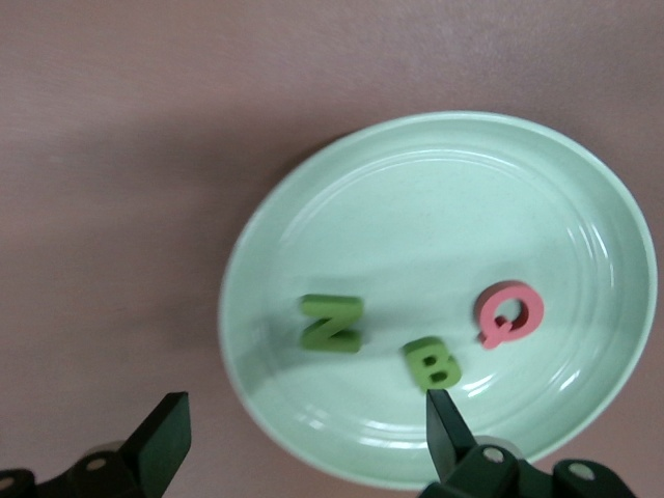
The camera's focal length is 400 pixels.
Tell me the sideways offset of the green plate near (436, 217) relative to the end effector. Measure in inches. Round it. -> Right 2 inches.
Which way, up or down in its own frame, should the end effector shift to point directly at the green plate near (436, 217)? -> Up.
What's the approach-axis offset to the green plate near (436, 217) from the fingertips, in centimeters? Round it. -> 3 centimeters.
